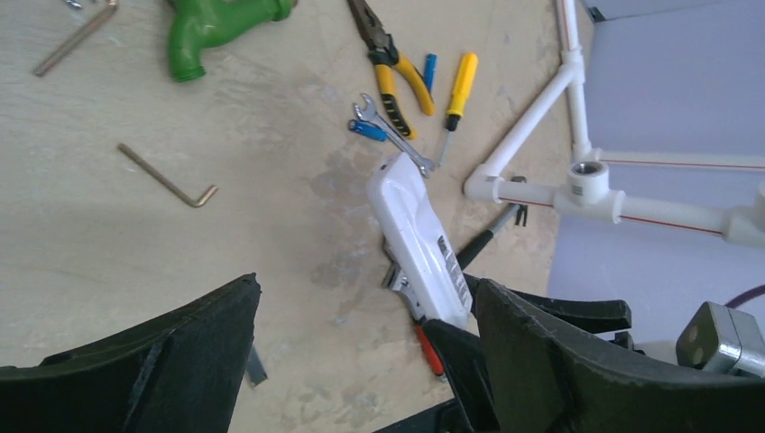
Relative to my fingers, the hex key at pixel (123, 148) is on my left.
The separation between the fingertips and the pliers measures 27.5 centimetres.
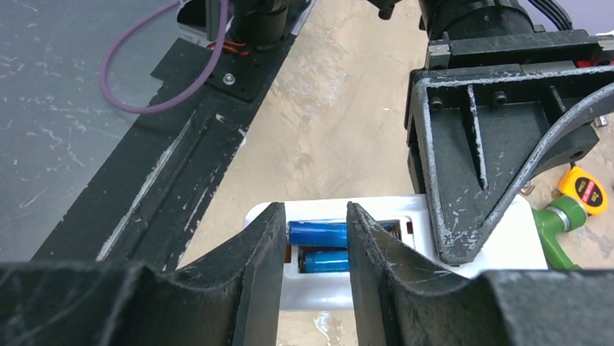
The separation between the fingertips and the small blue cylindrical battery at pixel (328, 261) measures 2.5 centimetres.
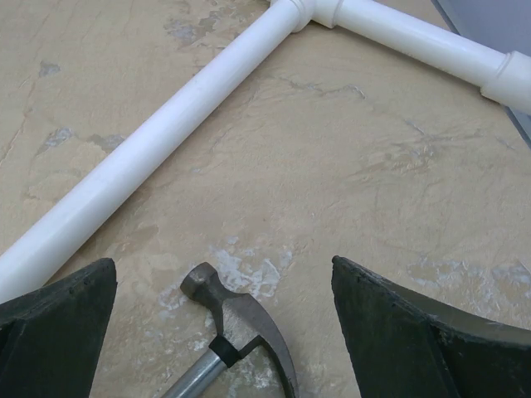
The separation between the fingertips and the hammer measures 4.1 centimetres.
